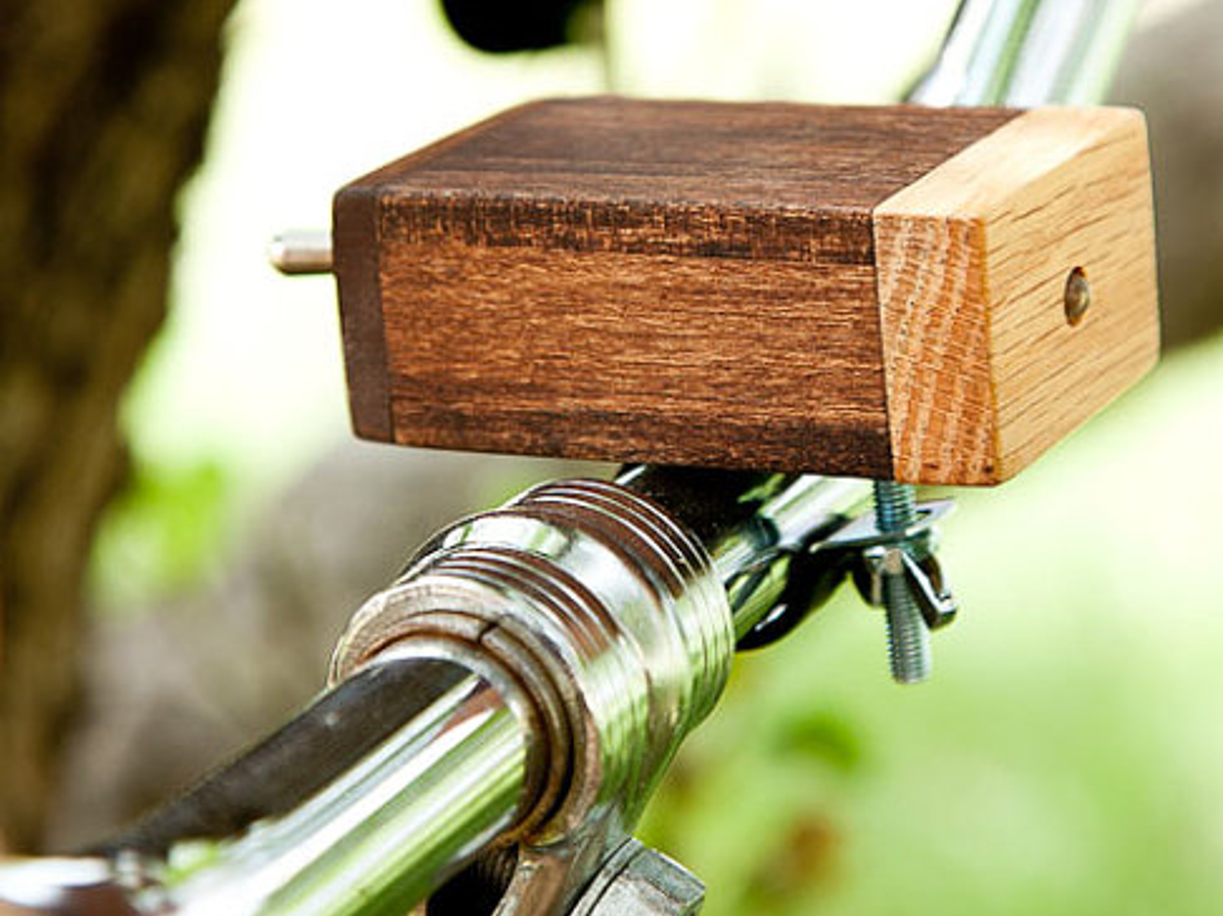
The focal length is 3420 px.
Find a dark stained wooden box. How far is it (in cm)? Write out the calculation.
Pixel: (751, 288)
Edges: (343, 295), (1151, 273)
Span in the image = √((1151 − 343)² + (295 − 273)²) = 808 px
True span ≈ 8.5 cm
Distance from the camera = focal length × true span ÷ span in the image = 3420 × 8.5 ÷ 808 = 36.0 cm
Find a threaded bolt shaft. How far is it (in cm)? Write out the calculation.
Pixel: (902, 592)
Edges: (889, 479), (912, 685)
Span in the image = √((912 − 889)² + (685 − 479)²) = 207 px
True span ≈ 2.3 cm
Distance from the camera = focal length × true span ÷ span in the image = 3420 × 2.3 ÷ 207 = 38.0 cm
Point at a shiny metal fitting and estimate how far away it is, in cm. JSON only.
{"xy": [582, 678], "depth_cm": 32.5}
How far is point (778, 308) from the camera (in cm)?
35.2
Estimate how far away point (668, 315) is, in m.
0.358
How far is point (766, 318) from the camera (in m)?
0.352
